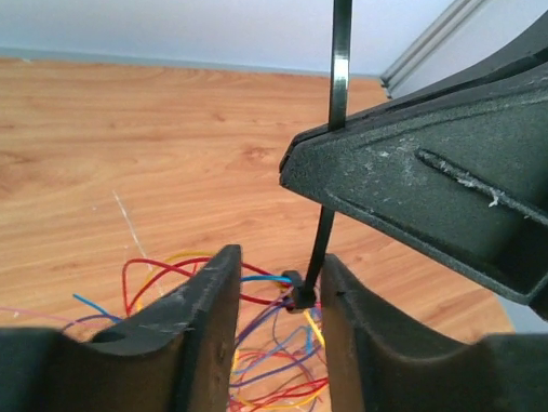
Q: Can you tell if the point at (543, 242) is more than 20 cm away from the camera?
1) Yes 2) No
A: 2
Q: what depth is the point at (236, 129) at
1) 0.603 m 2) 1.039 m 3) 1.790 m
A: 1
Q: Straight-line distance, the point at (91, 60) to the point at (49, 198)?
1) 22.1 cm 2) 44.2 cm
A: 1
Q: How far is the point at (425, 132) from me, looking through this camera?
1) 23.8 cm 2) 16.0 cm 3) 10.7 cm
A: 3
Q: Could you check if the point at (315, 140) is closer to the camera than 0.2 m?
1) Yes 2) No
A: 1
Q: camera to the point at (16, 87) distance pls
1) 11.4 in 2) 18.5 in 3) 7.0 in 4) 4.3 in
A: 2
